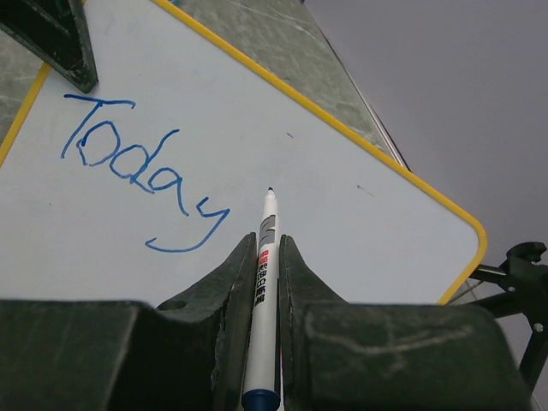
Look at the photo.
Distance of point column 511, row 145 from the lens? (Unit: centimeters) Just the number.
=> 47.6
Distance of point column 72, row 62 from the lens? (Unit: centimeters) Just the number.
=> 23.3
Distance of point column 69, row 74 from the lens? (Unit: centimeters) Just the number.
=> 23.5
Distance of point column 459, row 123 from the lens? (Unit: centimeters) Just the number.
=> 53.4
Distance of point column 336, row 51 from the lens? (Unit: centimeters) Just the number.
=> 72.9
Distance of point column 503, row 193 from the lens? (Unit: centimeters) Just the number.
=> 49.7
